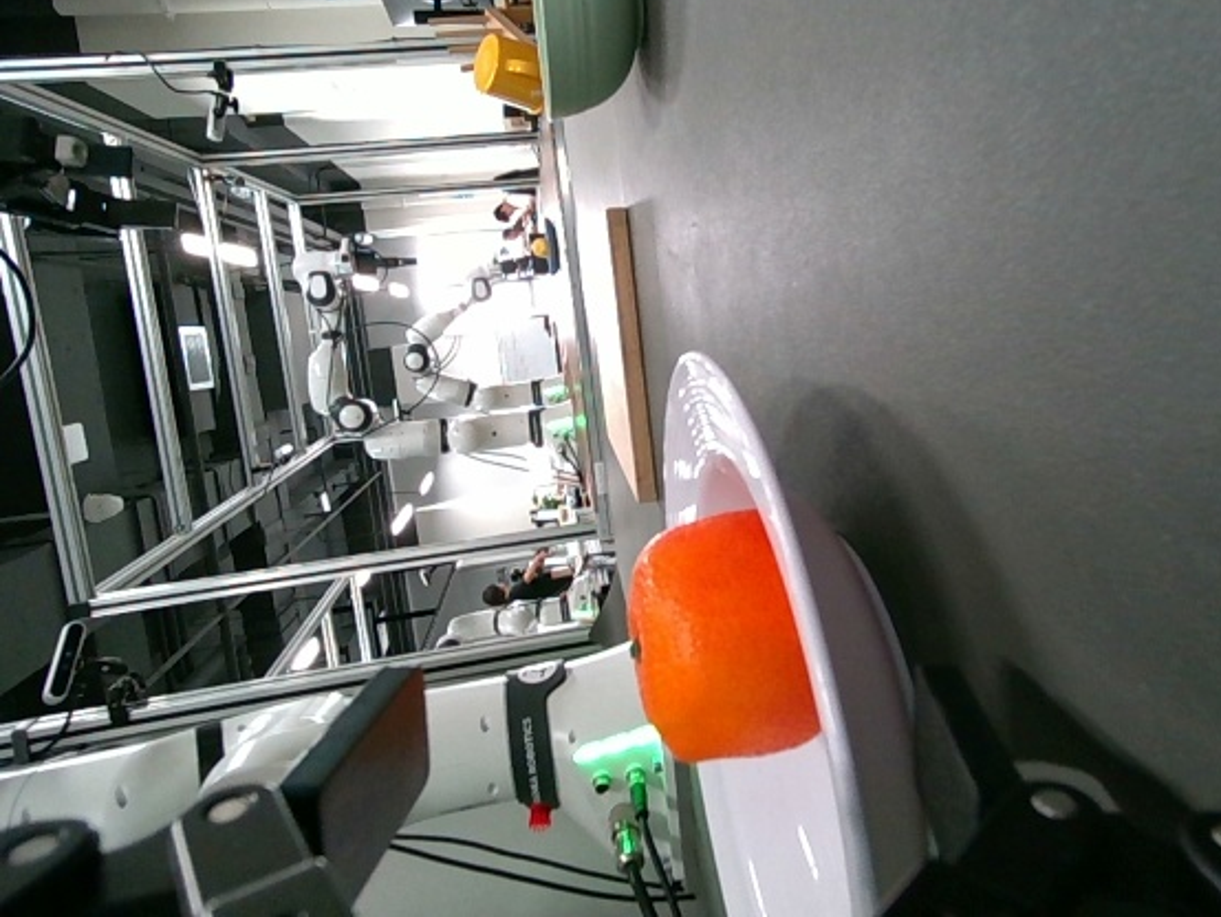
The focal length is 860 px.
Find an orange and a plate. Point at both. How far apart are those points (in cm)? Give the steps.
Orange: pixel (721, 673), depth ≈ 19.8 cm
Plate: pixel (816, 823), depth ≈ 24.8 cm
Offset across the image ≈ 6.7 cm
Depth offset = 24.8 − 19.8 = 5.0 cm
Straight-line distance = √(offset across the image² + depth offset²) = √(6.7² + 5.0²) = 8.4 cm
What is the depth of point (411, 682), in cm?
14.5
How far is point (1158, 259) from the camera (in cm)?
10.6
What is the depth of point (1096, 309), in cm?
11.9
